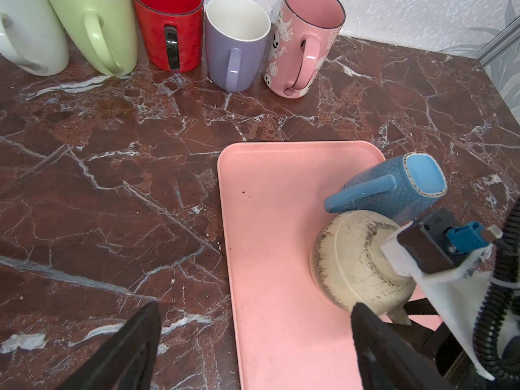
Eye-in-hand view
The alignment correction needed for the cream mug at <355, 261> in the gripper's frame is 9.1 cm to the right and 6.0 cm down.
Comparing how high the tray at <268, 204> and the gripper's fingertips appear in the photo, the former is higher.
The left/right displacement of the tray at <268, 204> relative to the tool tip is 1.7 cm to the right.
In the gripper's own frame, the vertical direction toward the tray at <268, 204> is down.
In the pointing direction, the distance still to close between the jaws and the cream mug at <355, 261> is 9.4 cm.
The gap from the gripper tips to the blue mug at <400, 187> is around 21.0 cm.
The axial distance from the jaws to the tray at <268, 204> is 19.5 cm.
